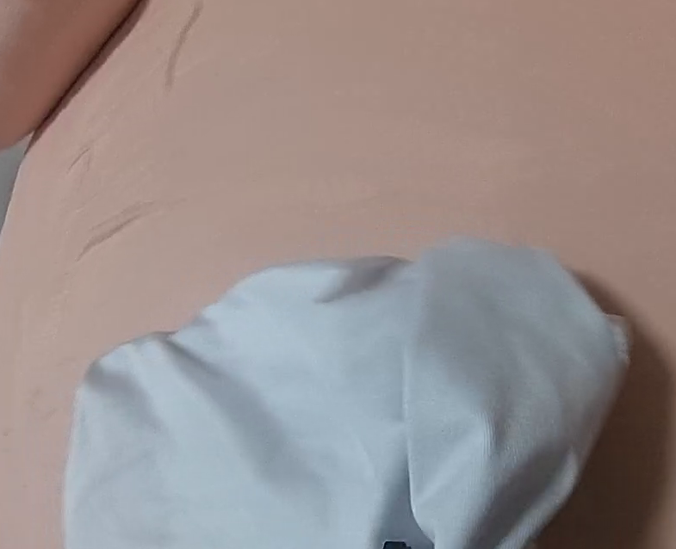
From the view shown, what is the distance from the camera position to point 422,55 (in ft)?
0.823

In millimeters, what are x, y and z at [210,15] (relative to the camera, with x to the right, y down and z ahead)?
(-133, -257, 474)

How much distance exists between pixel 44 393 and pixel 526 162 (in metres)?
0.512

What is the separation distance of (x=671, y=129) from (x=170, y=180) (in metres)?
0.337

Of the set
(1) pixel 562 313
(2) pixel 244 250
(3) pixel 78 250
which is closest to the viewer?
(1) pixel 562 313

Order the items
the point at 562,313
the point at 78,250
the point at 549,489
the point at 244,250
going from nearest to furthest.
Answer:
the point at 549,489 < the point at 562,313 < the point at 244,250 < the point at 78,250

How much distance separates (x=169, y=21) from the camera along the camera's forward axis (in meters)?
0.566

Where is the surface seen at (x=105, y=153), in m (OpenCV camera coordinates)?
(-0.258, -0.144, 0.546)

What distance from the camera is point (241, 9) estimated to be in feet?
1.396

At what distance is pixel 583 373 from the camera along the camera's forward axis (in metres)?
0.114

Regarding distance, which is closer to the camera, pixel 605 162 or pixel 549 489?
pixel 549 489

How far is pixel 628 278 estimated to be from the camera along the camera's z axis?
0.153 m

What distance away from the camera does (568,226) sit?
172 mm

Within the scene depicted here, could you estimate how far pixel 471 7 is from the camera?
241 millimetres

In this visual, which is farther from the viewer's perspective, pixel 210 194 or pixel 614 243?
pixel 210 194

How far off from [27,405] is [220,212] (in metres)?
0.404

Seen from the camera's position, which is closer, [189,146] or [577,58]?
[577,58]

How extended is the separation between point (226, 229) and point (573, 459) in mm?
251

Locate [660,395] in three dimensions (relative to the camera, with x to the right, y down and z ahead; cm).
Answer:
(9.4, 3.3, 13.5)

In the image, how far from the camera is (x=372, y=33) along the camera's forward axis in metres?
0.284

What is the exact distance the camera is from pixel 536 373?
0.372 ft

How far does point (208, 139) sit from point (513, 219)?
25.1cm

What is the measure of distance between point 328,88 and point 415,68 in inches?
2.34
